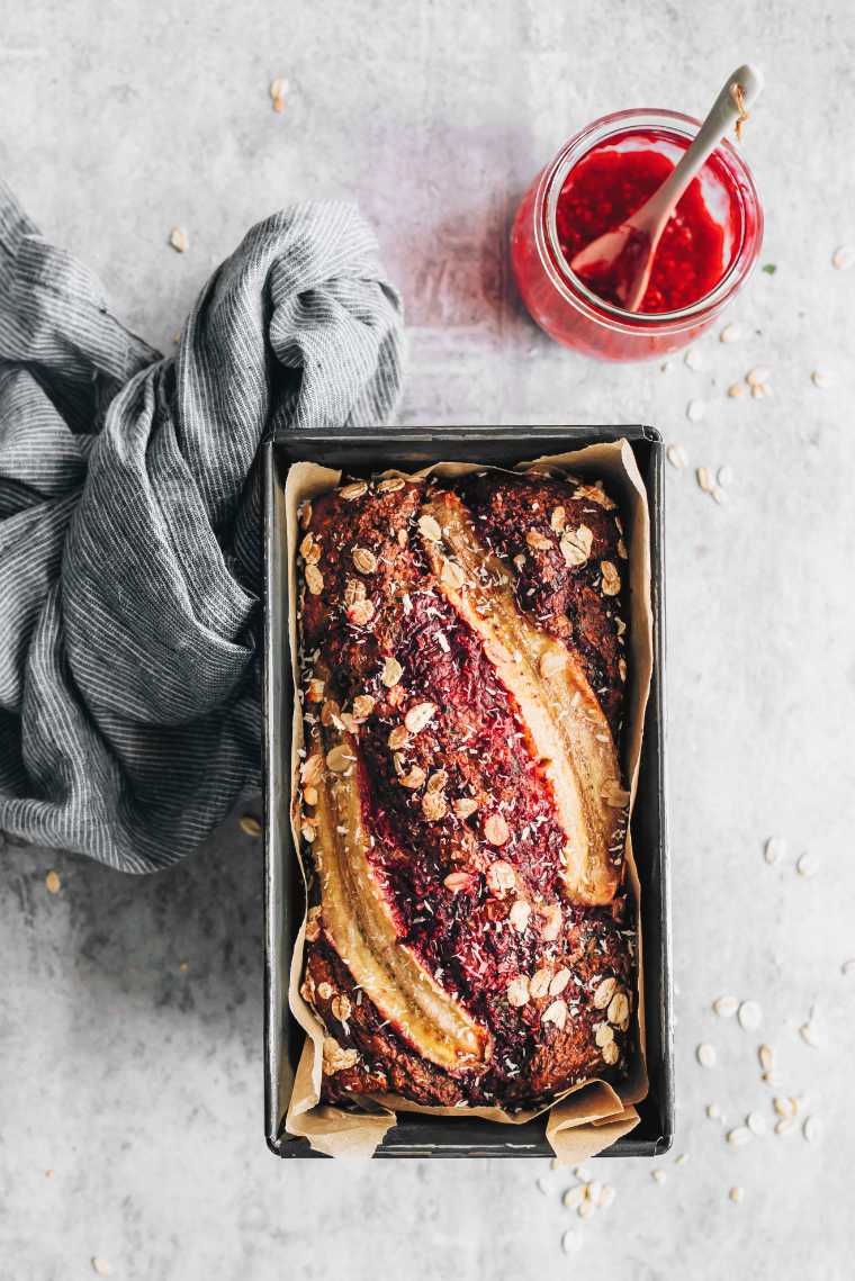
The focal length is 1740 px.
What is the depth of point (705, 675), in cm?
65.9
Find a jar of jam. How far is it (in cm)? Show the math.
Position in the image: (613, 197)
Edges: (533, 318), (738, 154)
Apparent span = √((738 - 533)² + (318 - 154)²) = 263 px
True span ≈ 9.3 cm
Distance = focal length · true span / apparent span = 1740 · 9.3 / 263 = 61.5 cm
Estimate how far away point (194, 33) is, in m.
0.654
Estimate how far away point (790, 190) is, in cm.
66.4
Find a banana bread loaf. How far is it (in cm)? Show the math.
Position in the image: (466, 790)
Edges: (460, 481), (470, 1102)
Apparent span = √((470 - 460)² + (1102 - 481)²) = 621 px
True span ≈ 19.5 cm
Distance = focal length · true span / apparent span = 1740 · 19.5 / 621 = 54.6 cm
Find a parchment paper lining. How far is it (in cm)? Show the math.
Position in the image: (592, 1097)
Edges: (459, 1112), (546, 457)
Apparent span = √((546 - 459)² + (1112 - 457)²) = 661 px
True span ≈ 21.0 cm
Distance = focal length · true span / apparent span = 1740 · 21.0 / 661 = 55.3 cm
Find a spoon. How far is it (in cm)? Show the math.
Position in the image: (658, 209)
Edges: (588, 281), (757, 68)
Apparent span = √((757 - 588)² + (281 - 68)²) = 272 px
True span ≈ 9.4 cm
Distance = focal length · true span / apparent span = 1740 · 9.4 / 272 = 60.1 cm
